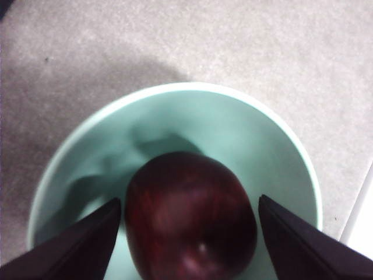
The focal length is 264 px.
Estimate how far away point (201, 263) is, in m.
0.089
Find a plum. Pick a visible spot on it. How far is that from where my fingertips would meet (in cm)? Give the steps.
Where the fingertips would meet: at (193, 203), depth ≈ 12.3 cm
Plum: at (189, 219), depth ≈ 9.2 cm
Forward = object depth − fingertip depth = 9.2 − 12.3 = -3.1 cm
Right of the fingertips ≈ -0.1 cm
Down from the fingertips ≈ -0.2 cm
Straight-line distance = √(forward² + right² + down²) = √((-3.1)² + (-0.1)² + (-0.2)²) = 3.1 cm
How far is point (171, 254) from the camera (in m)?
0.090
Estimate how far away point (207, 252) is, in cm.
9.0
